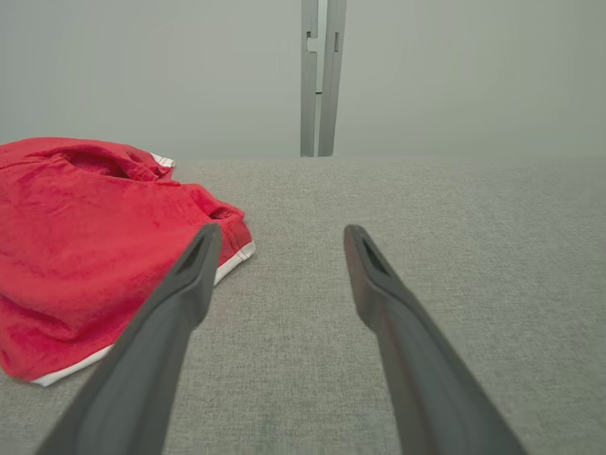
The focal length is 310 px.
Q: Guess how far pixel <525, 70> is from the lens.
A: 67.4 cm, roughly.
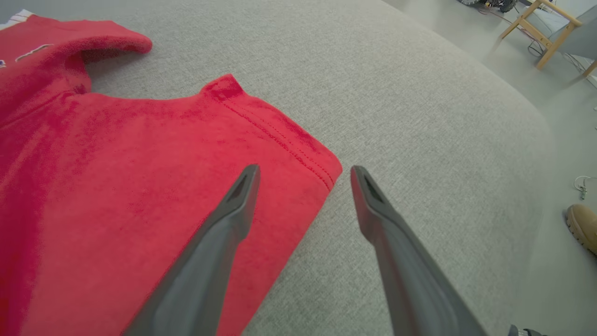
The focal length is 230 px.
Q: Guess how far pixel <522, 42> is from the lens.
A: 172.6 cm, roughly.
